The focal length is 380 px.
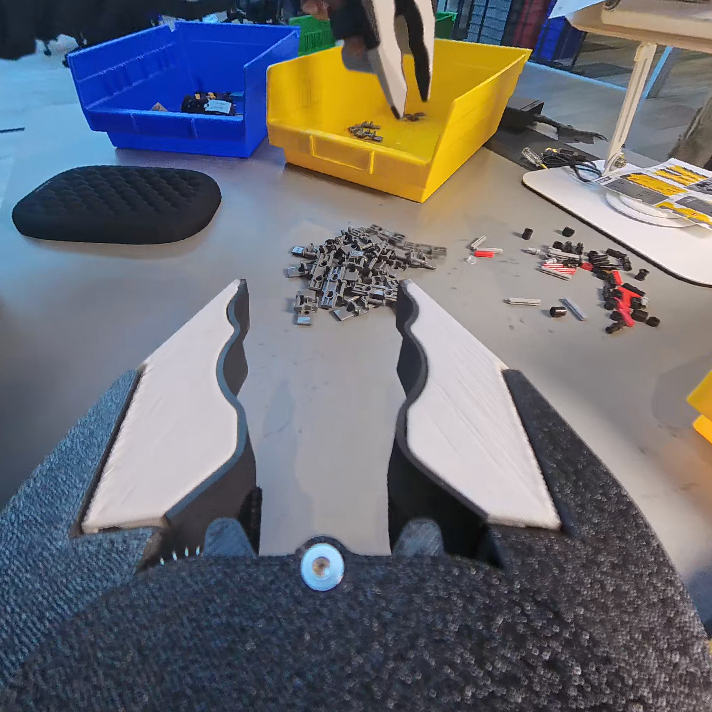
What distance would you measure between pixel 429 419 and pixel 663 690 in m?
0.045

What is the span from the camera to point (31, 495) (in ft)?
0.203

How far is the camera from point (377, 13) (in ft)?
0.884

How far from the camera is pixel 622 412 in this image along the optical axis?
0.805 feet

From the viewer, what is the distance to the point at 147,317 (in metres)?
0.267

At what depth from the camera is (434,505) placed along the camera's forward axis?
73 millimetres

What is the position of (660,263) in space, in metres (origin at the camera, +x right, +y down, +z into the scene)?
(0.259, -0.082, 0.345)

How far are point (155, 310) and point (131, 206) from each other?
13.3 cm

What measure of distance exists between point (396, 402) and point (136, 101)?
568 mm

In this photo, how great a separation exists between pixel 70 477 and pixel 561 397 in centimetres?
25.4

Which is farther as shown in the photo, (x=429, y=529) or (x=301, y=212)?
(x=301, y=212)

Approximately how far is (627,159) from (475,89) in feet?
0.974

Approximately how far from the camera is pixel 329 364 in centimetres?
25.2

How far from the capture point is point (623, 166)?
1.450 ft

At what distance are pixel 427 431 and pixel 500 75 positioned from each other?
47.5 centimetres

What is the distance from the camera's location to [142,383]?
0.277ft

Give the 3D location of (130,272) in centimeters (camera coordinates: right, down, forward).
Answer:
(-19.0, -7.1, 29.8)

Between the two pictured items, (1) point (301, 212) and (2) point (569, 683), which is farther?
(1) point (301, 212)

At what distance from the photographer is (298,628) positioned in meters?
0.049

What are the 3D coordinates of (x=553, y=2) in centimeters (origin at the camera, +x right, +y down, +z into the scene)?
(197.2, -359.6, 370.1)
